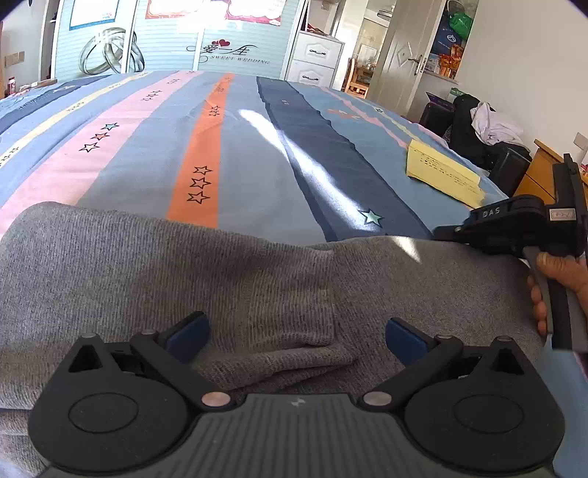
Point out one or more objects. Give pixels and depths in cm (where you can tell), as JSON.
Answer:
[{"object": "bed", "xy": [147, 154], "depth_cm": 31.5}, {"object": "grey knit sweater", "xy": [257, 279], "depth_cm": 16.2}, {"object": "wooden nightstand", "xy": [540, 173]}, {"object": "wardrobe", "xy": [184, 37], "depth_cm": 145.6}, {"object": "yellow paper", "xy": [441, 173], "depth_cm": 53.3}, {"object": "folded-in sleeve", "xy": [294, 294], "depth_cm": 16.1}]

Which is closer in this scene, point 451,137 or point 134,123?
point 134,123

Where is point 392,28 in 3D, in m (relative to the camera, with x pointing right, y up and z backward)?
(1.087, 2.588, -2.204)

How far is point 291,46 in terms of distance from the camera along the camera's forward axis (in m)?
1.735

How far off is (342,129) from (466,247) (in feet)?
1.450

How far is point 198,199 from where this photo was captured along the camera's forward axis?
0.263 metres

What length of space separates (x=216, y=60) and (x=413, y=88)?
5.729 ft

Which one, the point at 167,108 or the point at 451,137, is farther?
the point at 451,137

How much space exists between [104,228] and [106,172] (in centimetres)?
19.8

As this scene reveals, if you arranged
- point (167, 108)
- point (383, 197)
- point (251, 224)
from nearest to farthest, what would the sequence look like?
1. point (251, 224)
2. point (383, 197)
3. point (167, 108)

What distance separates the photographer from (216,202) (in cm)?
26.7

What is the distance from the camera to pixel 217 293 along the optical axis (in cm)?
15.1

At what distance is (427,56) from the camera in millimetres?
1808

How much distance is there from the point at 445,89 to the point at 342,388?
2690 mm

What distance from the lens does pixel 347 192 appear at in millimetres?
351

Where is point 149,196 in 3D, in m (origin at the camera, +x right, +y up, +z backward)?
(-0.153, 0.060, -0.250)

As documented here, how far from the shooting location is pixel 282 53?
175.8 cm

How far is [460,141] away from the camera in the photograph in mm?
1368
